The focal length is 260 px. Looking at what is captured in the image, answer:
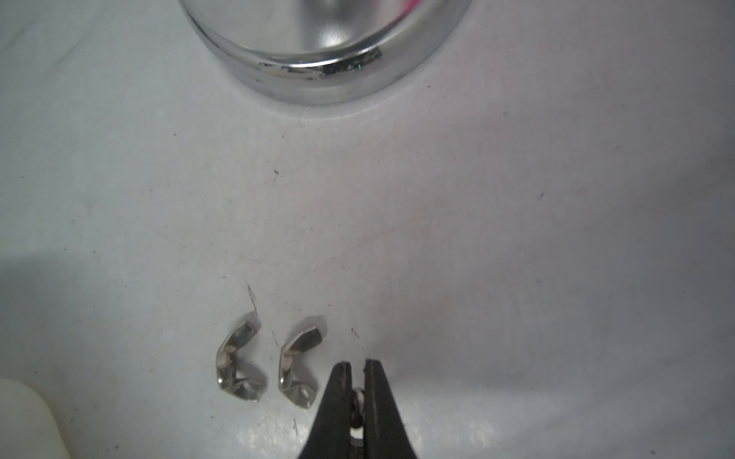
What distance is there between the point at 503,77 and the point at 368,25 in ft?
0.207

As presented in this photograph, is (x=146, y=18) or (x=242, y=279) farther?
(x=146, y=18)

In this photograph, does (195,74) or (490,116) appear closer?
(490,116)

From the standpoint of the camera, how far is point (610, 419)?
100 mm

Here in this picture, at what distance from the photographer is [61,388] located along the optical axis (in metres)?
0.140

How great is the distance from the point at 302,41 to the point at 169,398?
174 mm

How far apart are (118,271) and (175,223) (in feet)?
0.136

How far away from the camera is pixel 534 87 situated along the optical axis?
4.40 inches

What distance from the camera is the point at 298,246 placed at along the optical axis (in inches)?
4.89

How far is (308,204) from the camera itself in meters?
0.125

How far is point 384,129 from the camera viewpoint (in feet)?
0.399

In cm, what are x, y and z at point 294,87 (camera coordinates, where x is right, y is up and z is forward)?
(-3.2, 6.3, 12.3)

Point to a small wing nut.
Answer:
[358,398]

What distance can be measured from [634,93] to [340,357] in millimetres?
162

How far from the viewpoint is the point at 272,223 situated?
0.417ft

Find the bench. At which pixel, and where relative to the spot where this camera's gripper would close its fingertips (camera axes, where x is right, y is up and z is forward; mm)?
(517, 239), offset (66, 47, 14)

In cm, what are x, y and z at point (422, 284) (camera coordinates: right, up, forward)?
(2.7, -2.2, 11.4)

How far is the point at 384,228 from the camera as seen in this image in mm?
118
